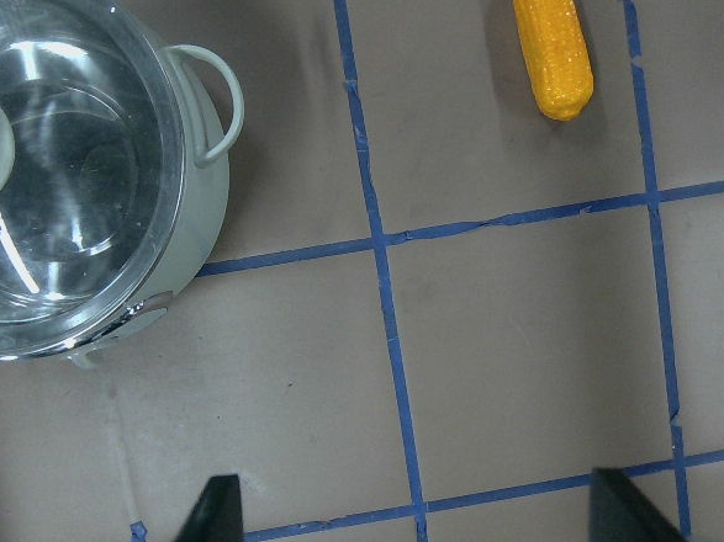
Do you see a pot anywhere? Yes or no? Yes.
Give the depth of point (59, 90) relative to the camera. Approximately 41.3 cm.
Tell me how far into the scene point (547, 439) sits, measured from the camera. Approximately 49.4 cm.
